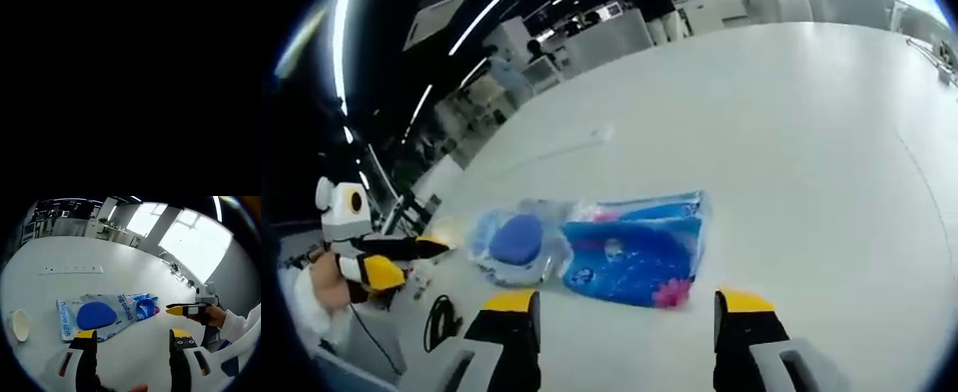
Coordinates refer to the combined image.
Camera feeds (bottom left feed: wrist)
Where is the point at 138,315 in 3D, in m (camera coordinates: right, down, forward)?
(0.019, 0.075, 0.277)

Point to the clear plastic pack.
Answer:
(126, 312)

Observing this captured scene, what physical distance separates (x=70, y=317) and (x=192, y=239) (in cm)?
262.2

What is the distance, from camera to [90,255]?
413 millimetres

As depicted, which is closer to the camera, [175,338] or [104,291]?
[175,338]

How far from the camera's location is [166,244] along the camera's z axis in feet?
6.99

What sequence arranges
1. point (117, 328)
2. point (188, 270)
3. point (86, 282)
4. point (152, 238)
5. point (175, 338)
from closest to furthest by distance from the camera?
point (175, 338)
point (117, 328)
point (86, 282)
point (188, 270)
point (152, 238)

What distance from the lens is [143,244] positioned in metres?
2.67

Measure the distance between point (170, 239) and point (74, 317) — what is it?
8.999ft

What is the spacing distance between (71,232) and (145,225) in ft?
8.70

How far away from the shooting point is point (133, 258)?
682 millimetres

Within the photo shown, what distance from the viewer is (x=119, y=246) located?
77.3 cm

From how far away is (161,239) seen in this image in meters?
2.17

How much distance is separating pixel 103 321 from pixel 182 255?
2408mm

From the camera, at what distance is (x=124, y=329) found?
229 millimetres

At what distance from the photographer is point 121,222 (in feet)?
11.63

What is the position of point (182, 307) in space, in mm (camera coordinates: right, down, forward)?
(145, 41, 218)

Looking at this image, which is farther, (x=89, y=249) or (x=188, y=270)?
(x=188, y=270)
